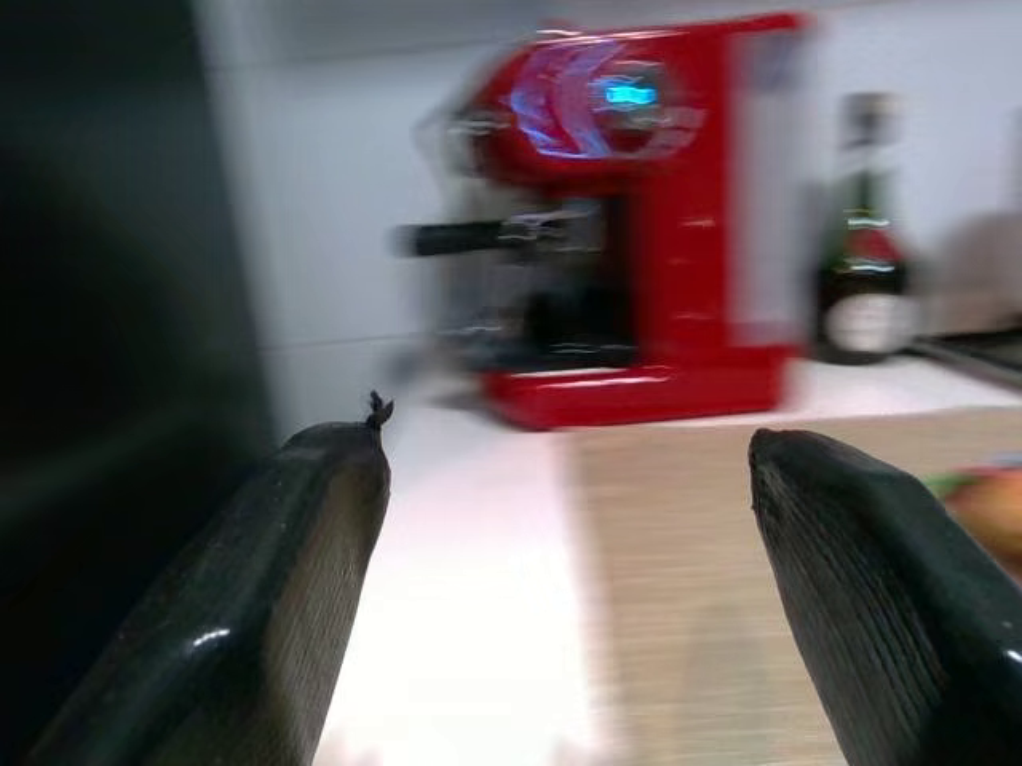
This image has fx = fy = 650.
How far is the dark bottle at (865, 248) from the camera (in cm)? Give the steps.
Physical size: about 24.2 cm
Edge pixels: (863, 363), (870, 95)
Size in the image = sqrt((870 - 863)^2 + (363 - 95)^2) = 268 px
Distance from the camera = focal length * physical size / size in the image = 650 * 24.2 / 268 = 58.7 cm
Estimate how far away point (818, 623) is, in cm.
8.1
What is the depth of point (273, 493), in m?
0.072
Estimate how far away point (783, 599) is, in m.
0.093
